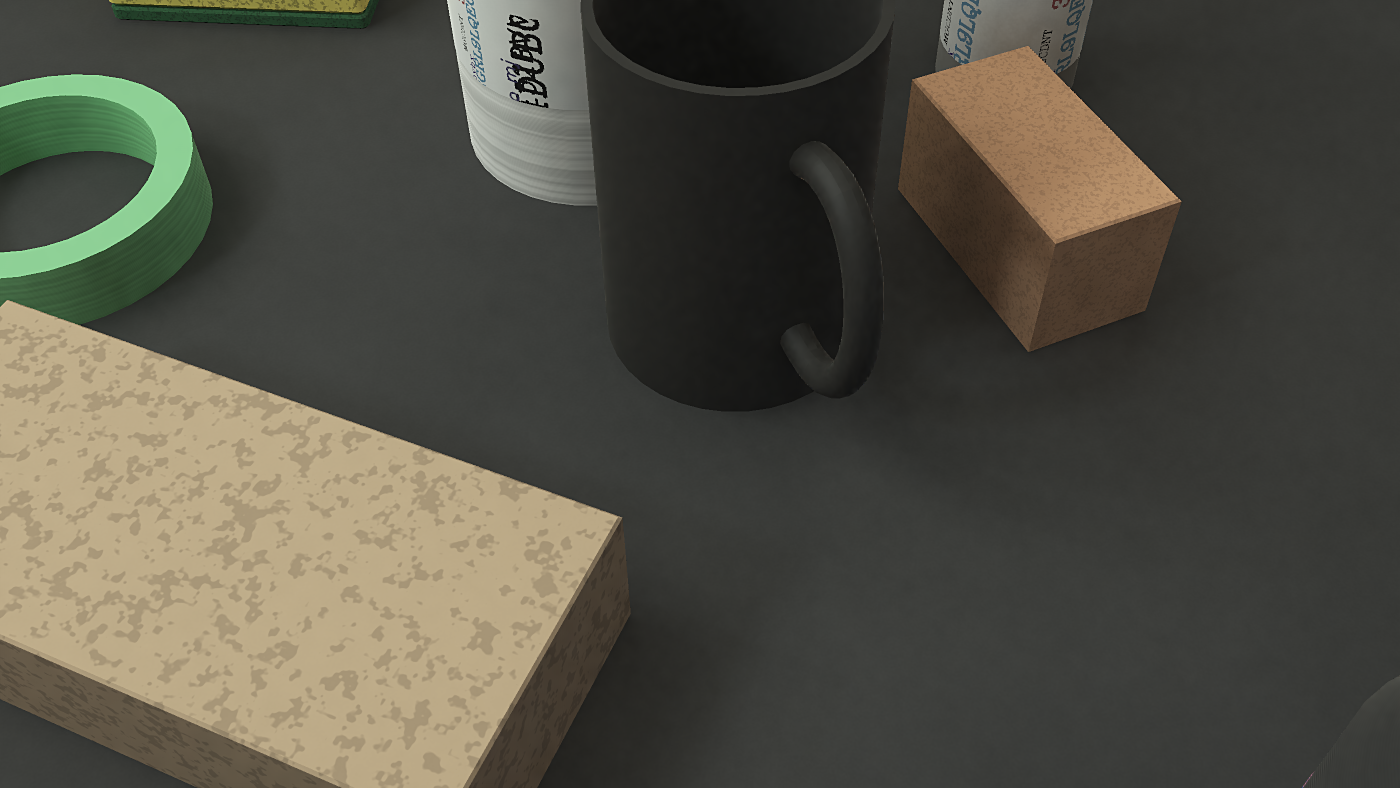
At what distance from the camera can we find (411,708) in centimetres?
30.5

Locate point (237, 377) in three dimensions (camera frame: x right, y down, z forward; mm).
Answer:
(-139, -5, 427)

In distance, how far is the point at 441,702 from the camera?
0.306 m

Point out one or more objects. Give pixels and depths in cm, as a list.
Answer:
- box [1034,196]: 40.7 cm

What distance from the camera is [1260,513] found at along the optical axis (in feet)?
1.284

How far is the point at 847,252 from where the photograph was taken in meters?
0.335

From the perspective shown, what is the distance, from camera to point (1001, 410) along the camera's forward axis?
41.6cm

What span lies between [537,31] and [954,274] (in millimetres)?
150

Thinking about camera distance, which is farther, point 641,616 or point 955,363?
point 955,363

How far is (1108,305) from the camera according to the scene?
0.430m

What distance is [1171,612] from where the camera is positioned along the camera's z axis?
0.371m

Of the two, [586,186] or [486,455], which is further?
[586,186]

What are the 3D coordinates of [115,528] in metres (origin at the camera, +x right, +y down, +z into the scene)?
(-0.139, 0.032, 0.337)

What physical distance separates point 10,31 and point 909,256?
0.354 m

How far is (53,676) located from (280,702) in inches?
2.30

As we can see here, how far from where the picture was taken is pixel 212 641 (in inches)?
12.46

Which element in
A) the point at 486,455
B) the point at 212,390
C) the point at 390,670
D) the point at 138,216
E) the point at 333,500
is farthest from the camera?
the point at 138,216
